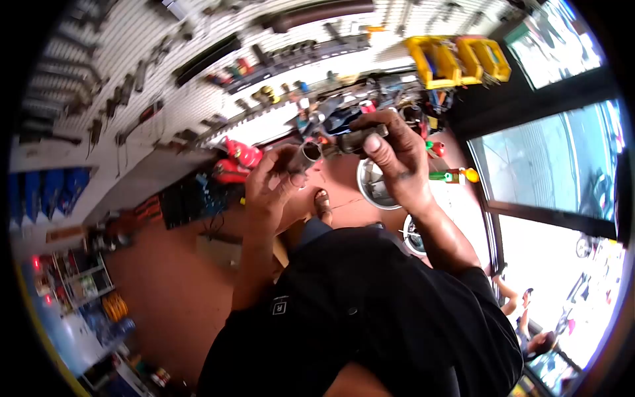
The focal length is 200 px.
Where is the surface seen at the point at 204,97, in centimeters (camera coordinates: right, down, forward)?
(-34.7, -30.1, 48.4)

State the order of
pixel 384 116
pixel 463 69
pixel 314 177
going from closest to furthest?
1. pixel 384 116
2. pixel 463 69
3. pixel 314 177

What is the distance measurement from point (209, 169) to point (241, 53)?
84.4 cm

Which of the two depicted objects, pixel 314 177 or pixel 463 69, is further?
pixel 314 177

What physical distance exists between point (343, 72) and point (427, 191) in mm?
609

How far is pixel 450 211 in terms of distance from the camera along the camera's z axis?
1352mm

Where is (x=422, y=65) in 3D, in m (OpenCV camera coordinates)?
(0.316, -0.409, 0.470)

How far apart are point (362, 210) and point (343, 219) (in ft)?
0.452

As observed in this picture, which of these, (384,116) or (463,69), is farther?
(463,69)

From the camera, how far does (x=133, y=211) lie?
44.69 inches

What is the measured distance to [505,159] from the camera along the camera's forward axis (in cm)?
114.8

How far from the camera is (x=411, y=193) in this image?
214mm

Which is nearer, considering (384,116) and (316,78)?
(384,116)

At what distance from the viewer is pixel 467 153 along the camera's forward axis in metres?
1.245

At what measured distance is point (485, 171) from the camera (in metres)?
1.199

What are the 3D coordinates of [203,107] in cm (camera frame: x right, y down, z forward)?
(-38.1, -29.4, 53.5)

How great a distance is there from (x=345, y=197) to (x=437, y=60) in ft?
3.217

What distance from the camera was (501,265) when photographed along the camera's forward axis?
1264 millimetres

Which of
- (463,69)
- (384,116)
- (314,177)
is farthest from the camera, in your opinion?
(314,177)

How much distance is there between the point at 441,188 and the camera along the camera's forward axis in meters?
1.390

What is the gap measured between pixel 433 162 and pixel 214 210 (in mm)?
1467

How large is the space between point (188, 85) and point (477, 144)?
174.6cm

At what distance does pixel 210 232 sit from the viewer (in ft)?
3.541
